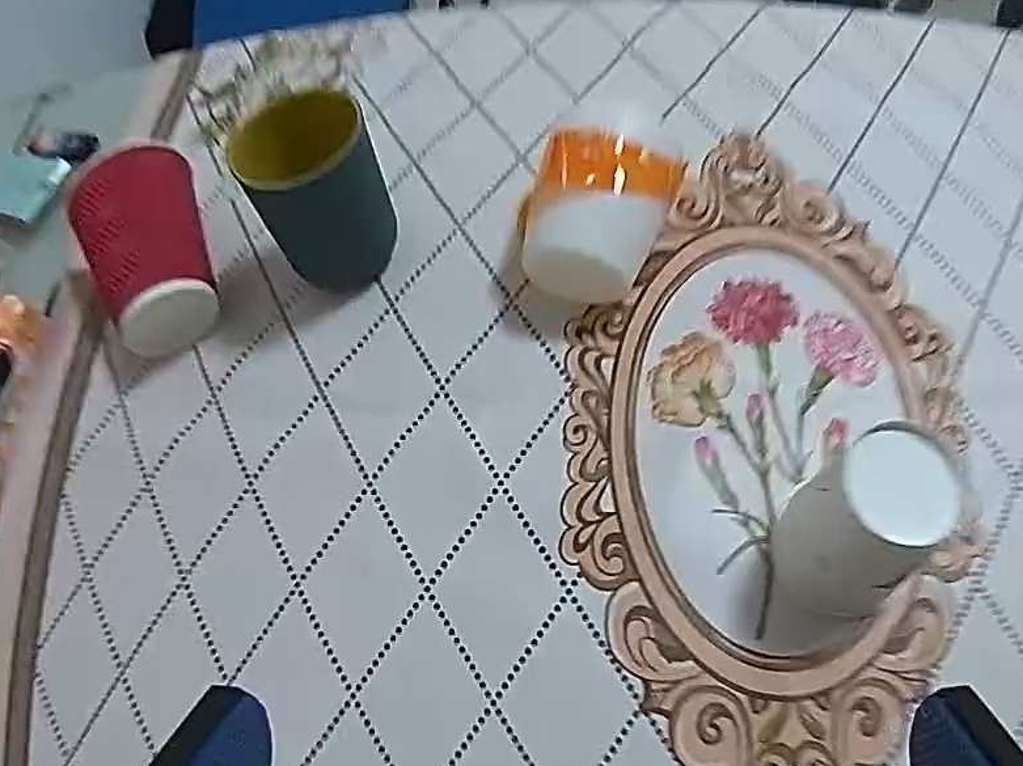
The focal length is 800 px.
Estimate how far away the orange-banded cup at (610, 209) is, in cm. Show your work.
True size ≈ 6.9 cm
Edges: (537, 178), (660, 231)
Size in pixels = √((660 - 537)² + (231 - 178)²) = 134 px
Distance from the camera = focal length × true size / size in pixels = 800 × 6.9 / 134 = 41.2 cm
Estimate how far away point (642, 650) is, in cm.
36.8
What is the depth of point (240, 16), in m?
0.872
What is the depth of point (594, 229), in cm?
38.9
